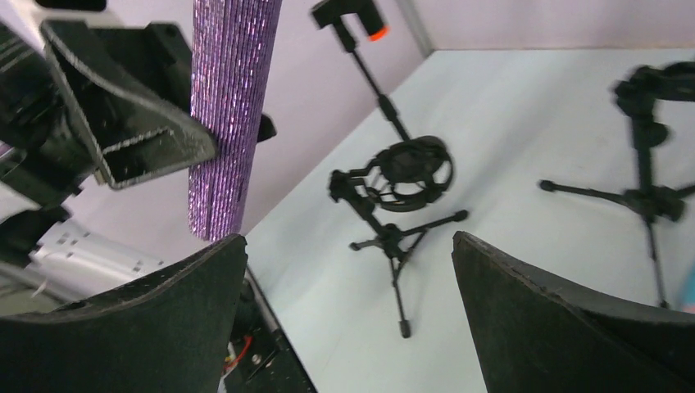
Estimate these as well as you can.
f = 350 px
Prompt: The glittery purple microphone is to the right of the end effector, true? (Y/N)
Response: N

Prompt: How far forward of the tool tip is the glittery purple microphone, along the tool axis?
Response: 3.2 inches

